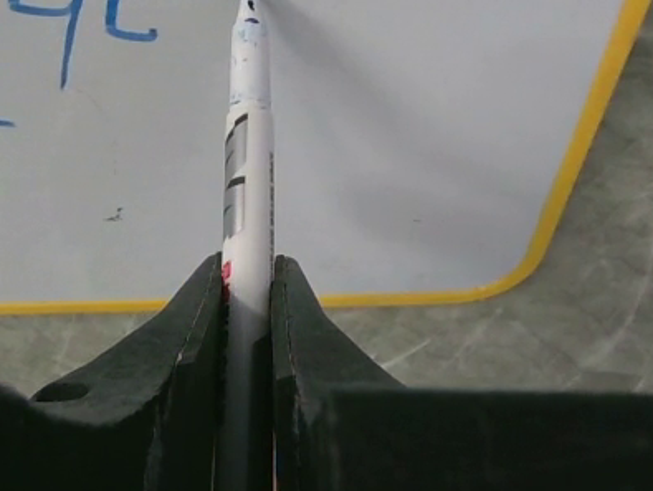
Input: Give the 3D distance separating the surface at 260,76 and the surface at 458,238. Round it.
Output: about 4 inches
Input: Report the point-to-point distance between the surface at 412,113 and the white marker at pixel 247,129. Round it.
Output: about 2 inches
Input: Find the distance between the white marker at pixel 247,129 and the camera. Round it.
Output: about 5 inches
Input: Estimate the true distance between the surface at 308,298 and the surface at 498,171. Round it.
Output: about 4 inches
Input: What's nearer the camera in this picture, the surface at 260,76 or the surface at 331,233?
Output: the surface at 260,76
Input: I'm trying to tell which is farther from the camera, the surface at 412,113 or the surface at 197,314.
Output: the surface at 412,113
